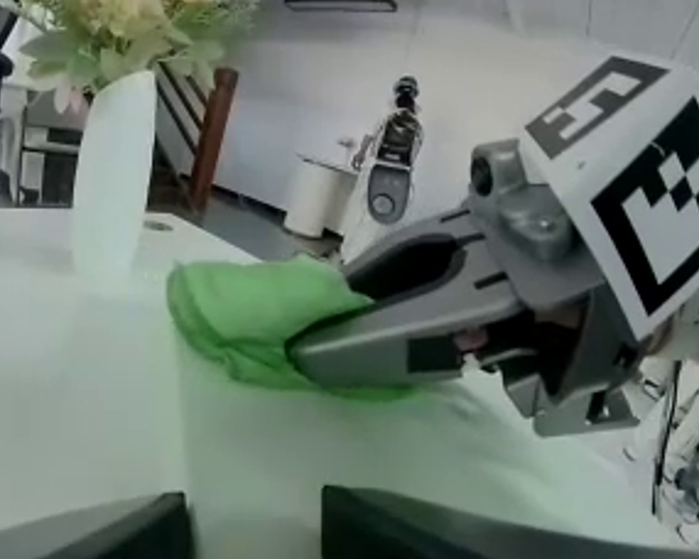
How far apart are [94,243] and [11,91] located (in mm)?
2312

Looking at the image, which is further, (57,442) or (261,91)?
(261,91)

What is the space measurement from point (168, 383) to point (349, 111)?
388.4 centimetres

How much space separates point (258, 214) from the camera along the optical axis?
155.57 inches

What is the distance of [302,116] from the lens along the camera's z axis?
3.835m

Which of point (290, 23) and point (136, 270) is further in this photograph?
point (290, 23)

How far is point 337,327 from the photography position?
0.542ft

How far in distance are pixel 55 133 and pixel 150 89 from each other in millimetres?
2297

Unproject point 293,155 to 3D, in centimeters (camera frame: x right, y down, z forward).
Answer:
(-57.7, -136.2, 393.9)

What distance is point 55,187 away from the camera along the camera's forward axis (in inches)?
77.20

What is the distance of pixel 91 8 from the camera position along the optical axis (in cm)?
20.8

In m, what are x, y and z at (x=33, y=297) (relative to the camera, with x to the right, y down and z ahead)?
(-0.259, 0.011, 0.234)

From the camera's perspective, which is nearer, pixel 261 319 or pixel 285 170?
pixel 261 319

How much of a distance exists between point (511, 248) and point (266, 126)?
4.330 meters

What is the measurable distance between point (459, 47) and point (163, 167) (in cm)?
298.4

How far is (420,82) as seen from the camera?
340.4cm

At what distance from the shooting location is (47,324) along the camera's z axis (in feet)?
0.696

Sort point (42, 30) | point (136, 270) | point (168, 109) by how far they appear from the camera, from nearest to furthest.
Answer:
1. point (42, 30)
2. point (136, 270)
3. point (168, 109)

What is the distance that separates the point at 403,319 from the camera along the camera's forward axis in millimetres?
151

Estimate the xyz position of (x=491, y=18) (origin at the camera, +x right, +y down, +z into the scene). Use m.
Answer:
(1.390, -2.358, 3.083)

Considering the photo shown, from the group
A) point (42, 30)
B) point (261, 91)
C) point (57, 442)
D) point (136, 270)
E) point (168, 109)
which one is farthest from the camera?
point (261, 91)

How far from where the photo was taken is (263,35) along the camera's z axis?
3841mm

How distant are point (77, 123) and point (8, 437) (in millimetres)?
2509
